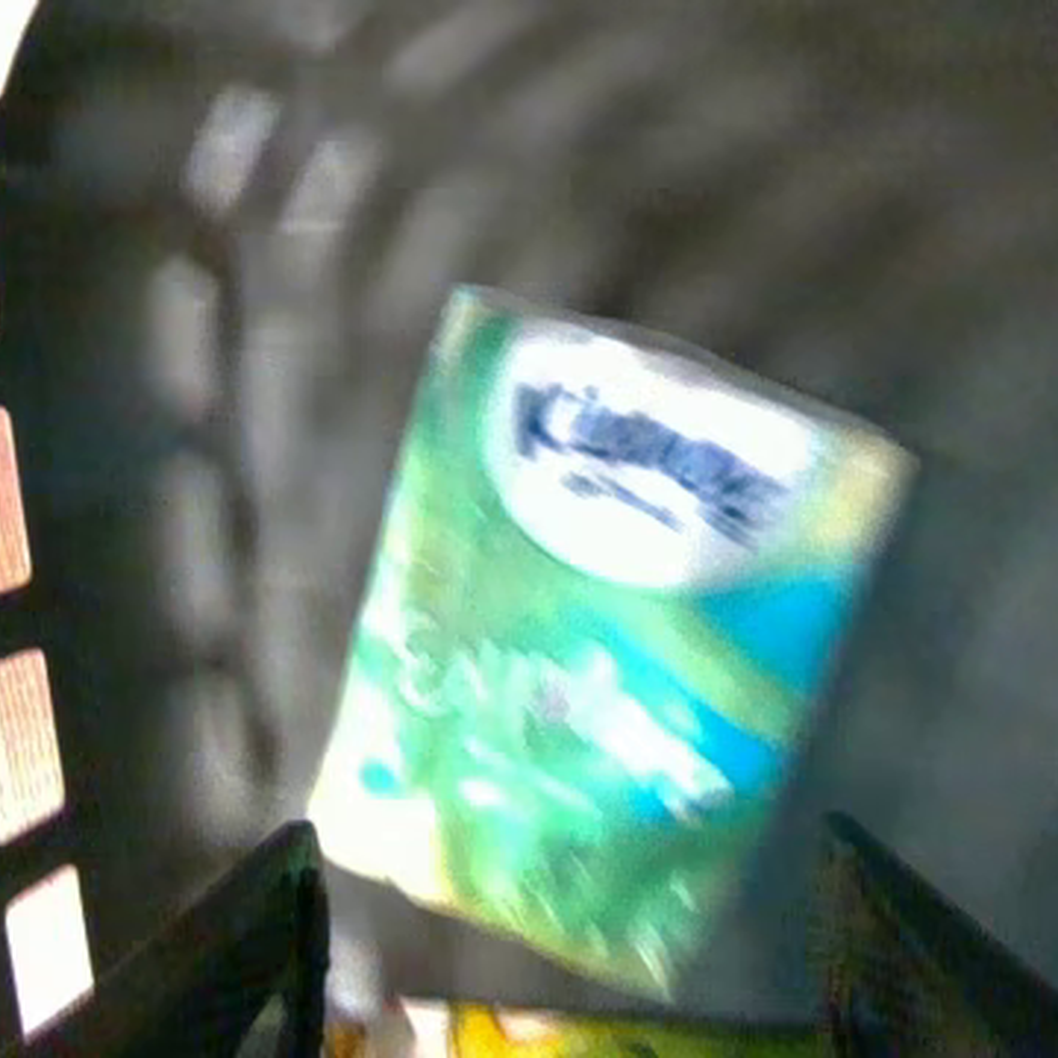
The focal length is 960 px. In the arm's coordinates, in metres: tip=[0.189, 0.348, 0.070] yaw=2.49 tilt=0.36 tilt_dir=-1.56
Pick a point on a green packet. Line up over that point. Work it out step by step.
Green packet: pixel (645, 504)
Going straight down, the gripper lands at: (600, 793)
Offset right in the image ≈ 0.005 m
Offset up in the image ≈ 0.035 m
Image right, in the arm's axes = (cos(yaw), sin(yaw)) = (cos(2.49), sin(2.49)) = (-0.795, 0.606)
Image up, in the arm's axes = (-sin(yaw), cos(yaw)) = (-0.606, -0.795)
Move = offset right × image right + offset up × image up = 0.005 × (-0.795, 0.606) + 0.035 × (-0.606, -0.795) = (-0.025, -0.025) m
New position = tip + move = (0.189, 0.348) + (-0.025, -0.025) = (0.164, 0.323) m
Distance to move = √((-0.025)² + (-0.025)²) = 0.035 m
Already lined up (within 0.02 m)? 0.035 ≥ 0.02, so no
